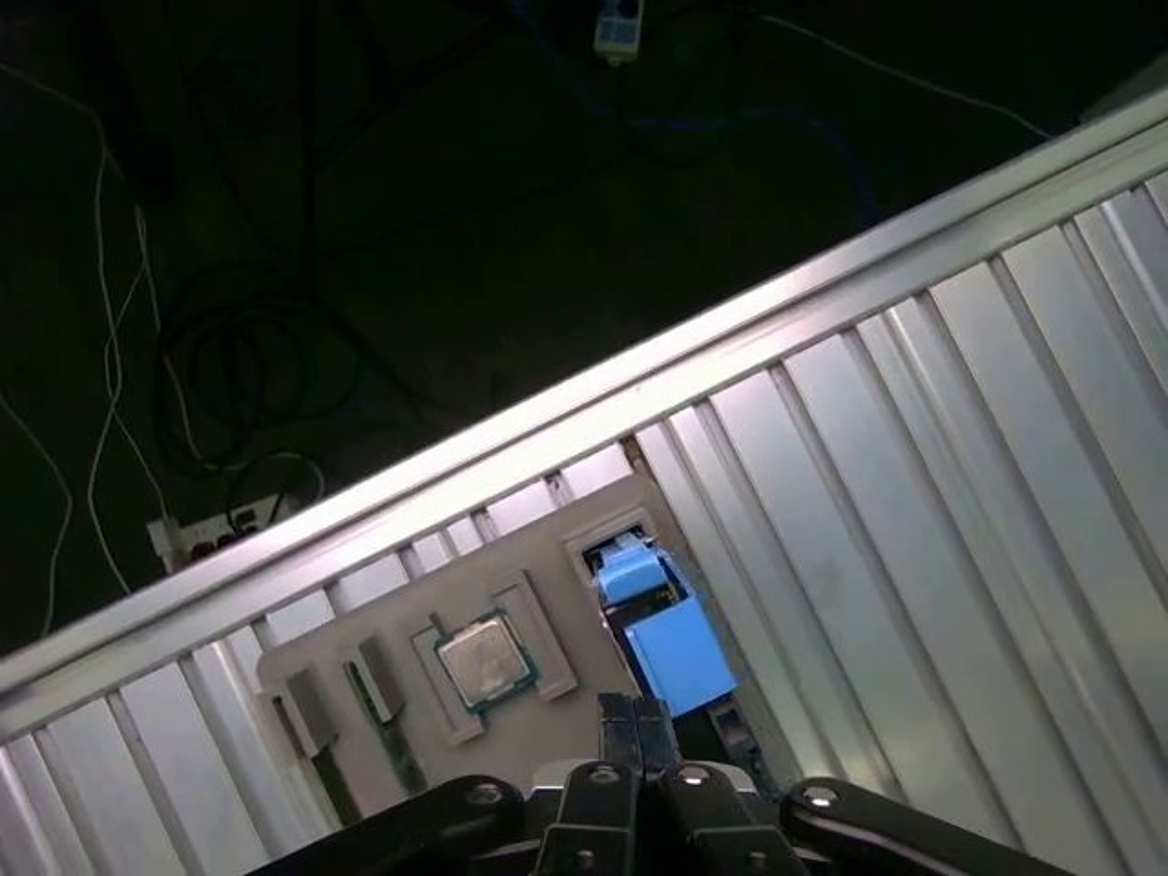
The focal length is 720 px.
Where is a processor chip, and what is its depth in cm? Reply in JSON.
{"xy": [484, 661], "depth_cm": 32.6}
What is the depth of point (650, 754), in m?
0.13
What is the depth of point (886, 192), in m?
1.18
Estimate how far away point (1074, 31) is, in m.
1.20
